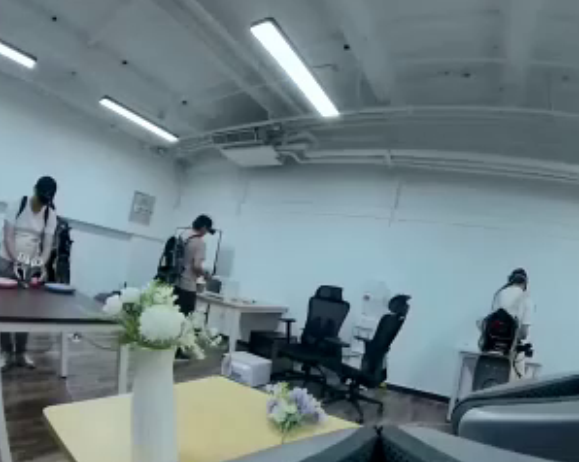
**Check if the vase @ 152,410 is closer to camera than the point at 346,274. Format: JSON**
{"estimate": true}

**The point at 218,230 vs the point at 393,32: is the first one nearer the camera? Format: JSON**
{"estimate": false}

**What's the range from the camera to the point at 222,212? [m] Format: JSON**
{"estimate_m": 5.93}

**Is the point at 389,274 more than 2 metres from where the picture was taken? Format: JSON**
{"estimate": true}

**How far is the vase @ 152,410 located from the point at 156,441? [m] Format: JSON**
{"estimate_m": 0.07}

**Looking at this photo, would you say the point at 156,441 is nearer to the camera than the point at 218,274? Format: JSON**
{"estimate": true}

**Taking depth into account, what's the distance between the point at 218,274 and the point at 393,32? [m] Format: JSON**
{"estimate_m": 4.63}

